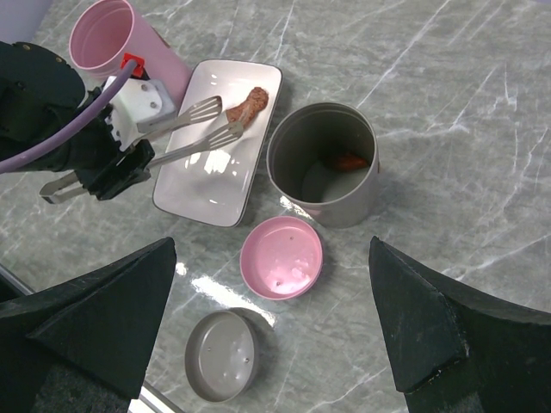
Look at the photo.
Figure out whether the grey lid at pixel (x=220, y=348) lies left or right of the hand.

Left for the grey lid at pixel (x=220, y=348).

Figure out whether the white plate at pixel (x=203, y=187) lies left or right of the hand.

Left for the white plate at pixel (x=203, y=187).

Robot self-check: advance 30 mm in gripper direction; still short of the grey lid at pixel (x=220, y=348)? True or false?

True

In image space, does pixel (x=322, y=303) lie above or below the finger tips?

Pixel (x=322, y=303) appears below the finger tips in the photo.

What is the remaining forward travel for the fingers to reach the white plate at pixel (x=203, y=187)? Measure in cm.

Roughly 26.4 cm.

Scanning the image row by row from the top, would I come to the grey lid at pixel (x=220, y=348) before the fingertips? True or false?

False.

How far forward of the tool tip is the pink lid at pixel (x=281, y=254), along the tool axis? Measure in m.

It's 0.163 m.

